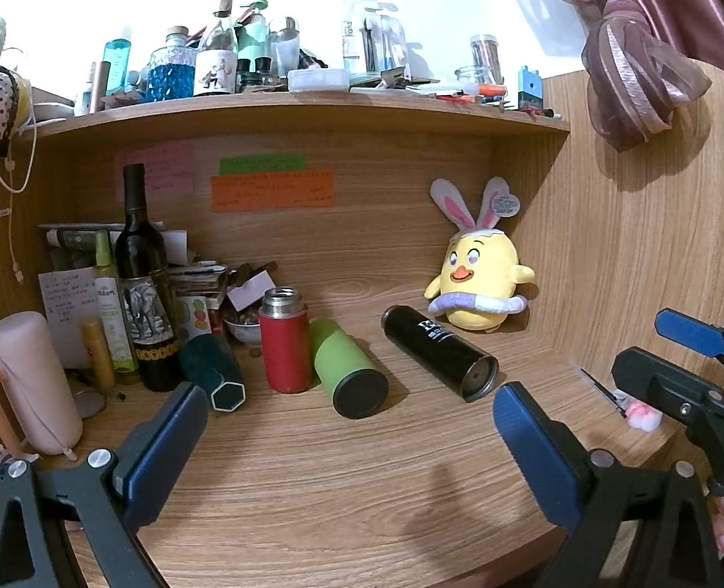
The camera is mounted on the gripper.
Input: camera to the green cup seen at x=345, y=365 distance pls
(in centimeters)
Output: 37.1 centimeters
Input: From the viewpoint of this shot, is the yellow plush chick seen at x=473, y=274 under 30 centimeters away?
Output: no
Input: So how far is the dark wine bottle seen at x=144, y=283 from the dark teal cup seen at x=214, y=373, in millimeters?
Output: 134 millimeters
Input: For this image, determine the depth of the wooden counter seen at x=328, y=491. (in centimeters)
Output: 26.9 centimeters
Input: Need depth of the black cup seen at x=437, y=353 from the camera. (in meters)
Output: 0.422 meters
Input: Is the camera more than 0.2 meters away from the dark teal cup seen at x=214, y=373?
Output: yes
